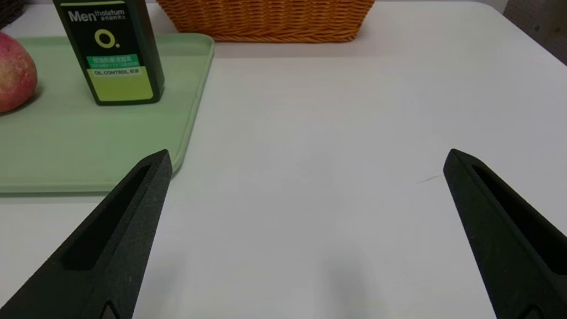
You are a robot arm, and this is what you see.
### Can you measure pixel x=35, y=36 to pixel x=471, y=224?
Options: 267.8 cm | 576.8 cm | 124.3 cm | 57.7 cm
57.7 cm

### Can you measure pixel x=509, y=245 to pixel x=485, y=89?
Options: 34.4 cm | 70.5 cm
34.4 cm

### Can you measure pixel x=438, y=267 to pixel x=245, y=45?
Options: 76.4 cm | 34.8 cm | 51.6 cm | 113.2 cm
34.8 cm

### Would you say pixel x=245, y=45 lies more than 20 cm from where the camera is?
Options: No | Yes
Yes

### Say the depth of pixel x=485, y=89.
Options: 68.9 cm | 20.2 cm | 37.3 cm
37.3 cm

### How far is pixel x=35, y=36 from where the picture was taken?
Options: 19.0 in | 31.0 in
19.0 in

